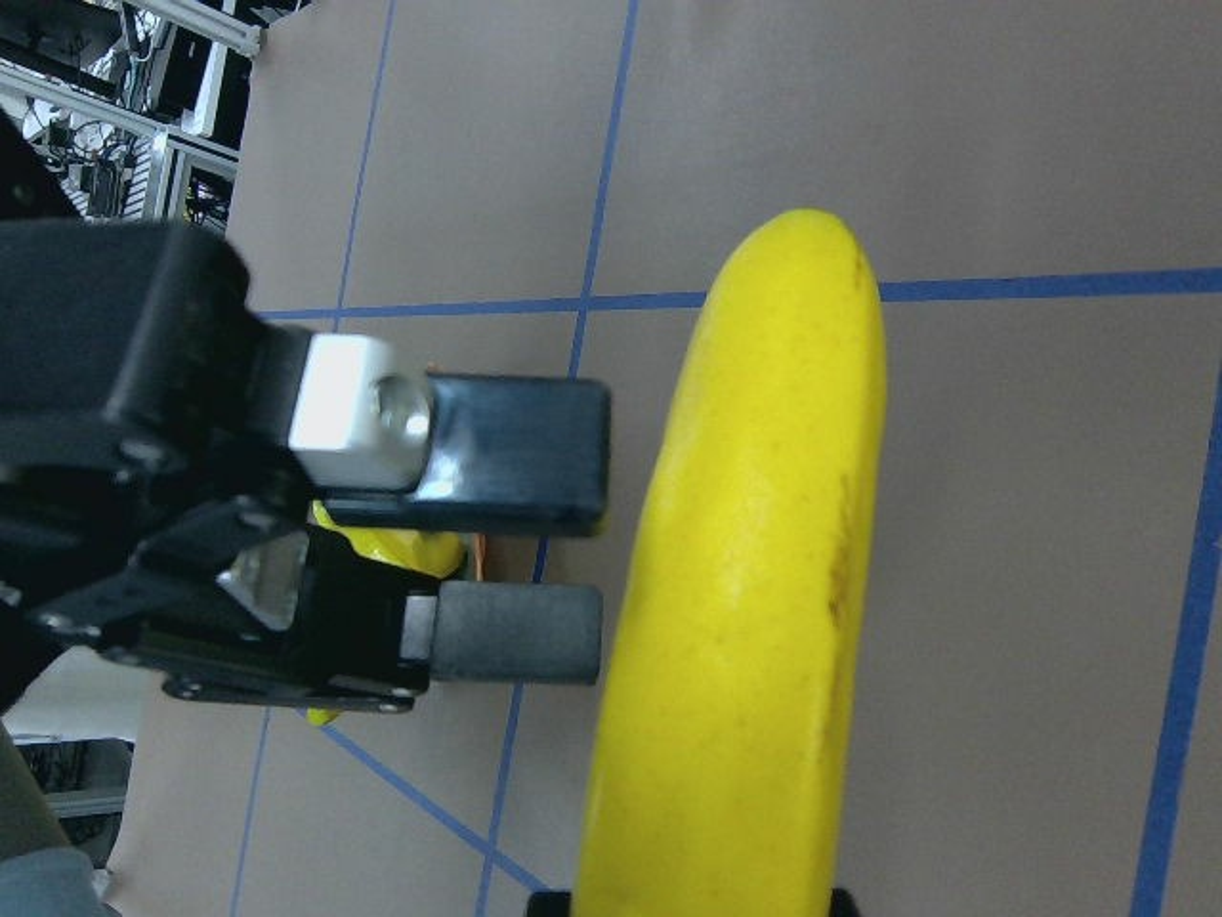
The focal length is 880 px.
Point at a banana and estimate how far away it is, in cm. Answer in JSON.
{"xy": [728, 705], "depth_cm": 13.3}
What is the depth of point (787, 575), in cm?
13.8
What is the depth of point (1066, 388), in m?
0.387
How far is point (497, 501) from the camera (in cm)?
12.2
